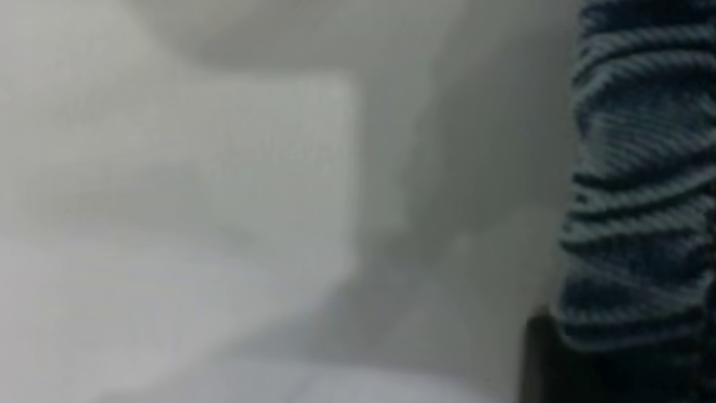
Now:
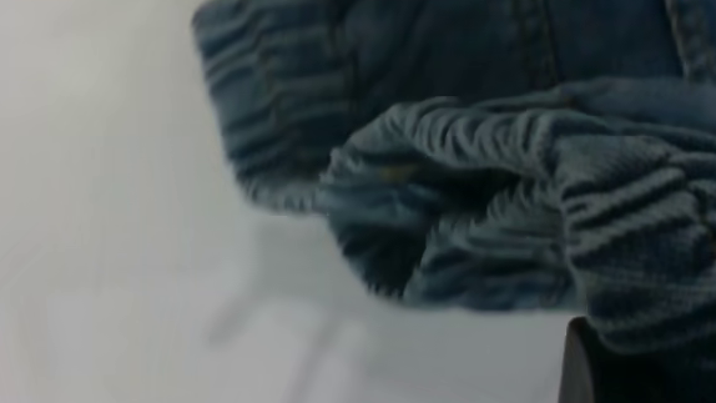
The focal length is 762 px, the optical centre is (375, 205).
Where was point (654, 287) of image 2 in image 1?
on the gripper
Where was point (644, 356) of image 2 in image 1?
on the gripper
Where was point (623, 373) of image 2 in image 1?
on the gripper
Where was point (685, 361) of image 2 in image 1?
on the gripper
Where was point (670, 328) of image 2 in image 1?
on the gripper
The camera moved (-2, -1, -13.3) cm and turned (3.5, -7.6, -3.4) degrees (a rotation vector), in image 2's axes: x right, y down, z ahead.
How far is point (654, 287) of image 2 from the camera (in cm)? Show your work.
Same point in image 1: it moves with the camera, so can't triangulate
Depth ≈ 10.5 cm
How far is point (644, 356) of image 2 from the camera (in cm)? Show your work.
Same point in image 1: it moves with the camera, so can't triangulate
Depth ≈ 10.9 cm
